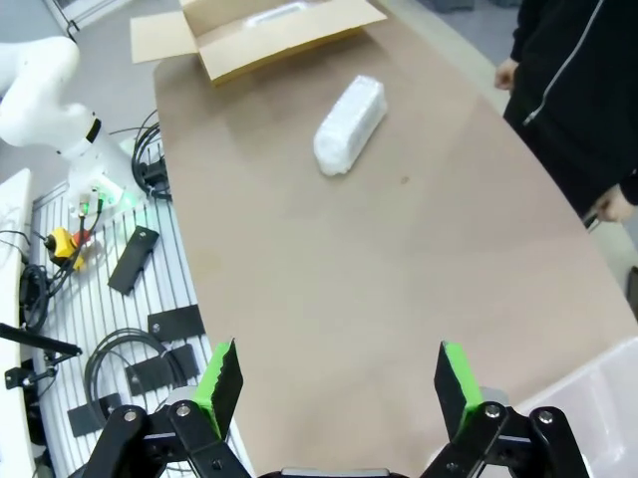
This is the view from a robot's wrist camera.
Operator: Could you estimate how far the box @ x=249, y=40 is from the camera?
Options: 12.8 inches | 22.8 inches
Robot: 22.8 inches
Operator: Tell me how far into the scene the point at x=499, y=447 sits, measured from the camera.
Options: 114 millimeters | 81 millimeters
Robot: 81 millimeters
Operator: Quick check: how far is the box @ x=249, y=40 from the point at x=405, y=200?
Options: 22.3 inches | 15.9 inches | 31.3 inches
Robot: 15.9 inches
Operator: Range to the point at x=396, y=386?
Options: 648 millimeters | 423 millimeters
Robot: 423 millimeters
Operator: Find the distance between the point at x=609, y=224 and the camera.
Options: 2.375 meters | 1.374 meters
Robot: 1.374 meters
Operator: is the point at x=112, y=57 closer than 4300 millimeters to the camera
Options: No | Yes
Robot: Yes
